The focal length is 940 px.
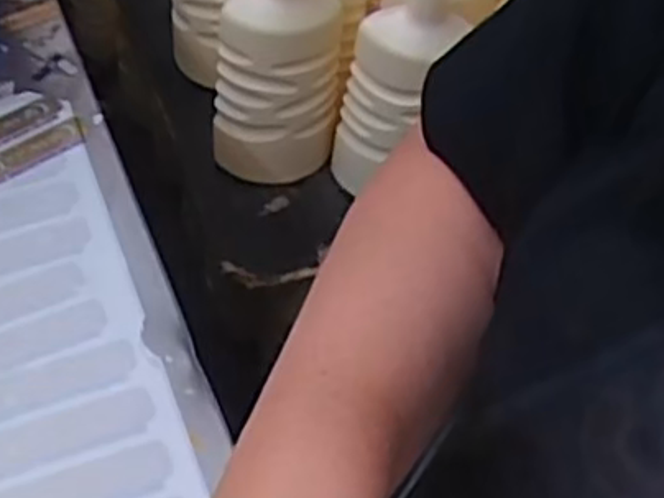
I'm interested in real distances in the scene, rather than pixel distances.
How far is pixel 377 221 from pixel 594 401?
0.125 m

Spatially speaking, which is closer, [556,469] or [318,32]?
[556,469]

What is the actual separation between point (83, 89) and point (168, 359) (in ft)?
0.688

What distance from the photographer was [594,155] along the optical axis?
29.7 cm

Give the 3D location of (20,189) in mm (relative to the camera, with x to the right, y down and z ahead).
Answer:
(-178, -34, 519)

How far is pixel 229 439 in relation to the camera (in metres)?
0.428

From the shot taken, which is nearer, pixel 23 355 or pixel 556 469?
pixel 556 469

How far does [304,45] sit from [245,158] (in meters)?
0.152

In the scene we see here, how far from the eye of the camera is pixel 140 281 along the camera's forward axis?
480 mm

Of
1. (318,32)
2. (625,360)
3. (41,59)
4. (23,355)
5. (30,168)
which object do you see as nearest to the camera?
(625,360)

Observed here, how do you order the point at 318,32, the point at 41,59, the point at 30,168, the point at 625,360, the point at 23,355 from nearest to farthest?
the point at 625,360 < the point at 23,355 < the point at 30,168 < the point at 41,59 < the point at 318,32

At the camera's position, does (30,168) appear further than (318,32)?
No

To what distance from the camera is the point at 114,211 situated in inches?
20.21

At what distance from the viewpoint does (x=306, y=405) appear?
29.9 centimetres

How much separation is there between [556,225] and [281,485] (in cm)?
11.7

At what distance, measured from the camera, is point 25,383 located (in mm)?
438

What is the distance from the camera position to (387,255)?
354 mm

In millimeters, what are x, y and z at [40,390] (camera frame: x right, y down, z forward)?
(-141, 68, 436)

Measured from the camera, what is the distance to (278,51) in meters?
0.765

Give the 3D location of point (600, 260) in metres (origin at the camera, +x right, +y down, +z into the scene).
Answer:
(0.075, 0.003, 0.278)

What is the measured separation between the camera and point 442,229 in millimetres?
359

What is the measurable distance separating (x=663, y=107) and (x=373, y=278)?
0.119 metres

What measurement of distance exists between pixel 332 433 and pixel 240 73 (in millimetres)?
567
